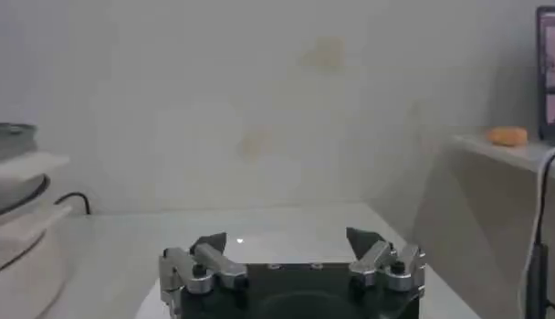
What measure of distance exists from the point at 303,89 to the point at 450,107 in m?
0.341

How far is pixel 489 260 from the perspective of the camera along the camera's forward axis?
2.587ft

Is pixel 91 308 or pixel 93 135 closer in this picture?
pixel 91 308

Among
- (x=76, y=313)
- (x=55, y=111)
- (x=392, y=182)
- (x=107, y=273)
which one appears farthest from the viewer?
(x=392, y=182)

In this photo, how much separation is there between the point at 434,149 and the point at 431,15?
0.944 feet

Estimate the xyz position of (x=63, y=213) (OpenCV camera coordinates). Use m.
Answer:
(-0.258, 0.065, 0.350)

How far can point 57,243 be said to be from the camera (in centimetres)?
39.8

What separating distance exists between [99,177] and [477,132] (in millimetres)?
862

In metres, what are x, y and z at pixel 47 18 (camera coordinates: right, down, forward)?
(-0.425, -0.260, 0.545)

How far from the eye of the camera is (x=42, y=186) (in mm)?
356

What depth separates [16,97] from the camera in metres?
0.571

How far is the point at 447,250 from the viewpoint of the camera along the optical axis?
2.519ft

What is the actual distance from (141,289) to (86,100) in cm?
40.1

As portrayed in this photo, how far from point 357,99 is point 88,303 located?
0.591 metres

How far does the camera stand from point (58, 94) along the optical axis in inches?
22.77

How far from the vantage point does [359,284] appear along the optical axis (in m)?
0.121

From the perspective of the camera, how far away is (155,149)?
24.75 inches

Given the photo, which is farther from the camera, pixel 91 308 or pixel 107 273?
pixel 107 273

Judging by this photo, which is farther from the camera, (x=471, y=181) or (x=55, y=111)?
(x=471, y=181)

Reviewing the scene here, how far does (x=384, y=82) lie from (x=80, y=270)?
66.1cm

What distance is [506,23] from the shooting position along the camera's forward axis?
2.100 feet

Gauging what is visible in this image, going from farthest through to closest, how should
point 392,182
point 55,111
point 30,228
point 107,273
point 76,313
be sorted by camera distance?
1. point 392,182
2. point 55,111
3. point 107,273
4. point 76,313
5. point 30,228

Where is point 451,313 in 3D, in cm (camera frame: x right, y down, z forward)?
(21.8, 19.2, 36.7)
